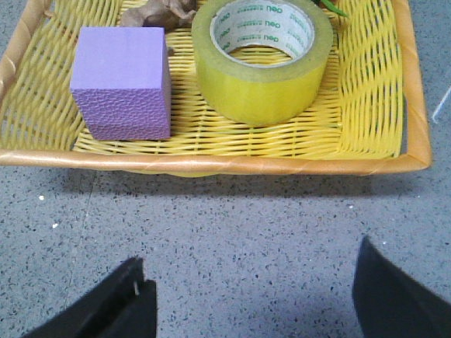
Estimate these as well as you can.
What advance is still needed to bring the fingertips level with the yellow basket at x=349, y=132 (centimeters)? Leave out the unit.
20.0
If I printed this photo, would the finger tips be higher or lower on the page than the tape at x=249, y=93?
lower
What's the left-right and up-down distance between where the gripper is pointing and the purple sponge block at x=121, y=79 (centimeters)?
8.6 left / 4.2 up
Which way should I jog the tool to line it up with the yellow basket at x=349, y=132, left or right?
right
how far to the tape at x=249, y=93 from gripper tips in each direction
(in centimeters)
0.1 left / 2.9 up / 19.1 forward
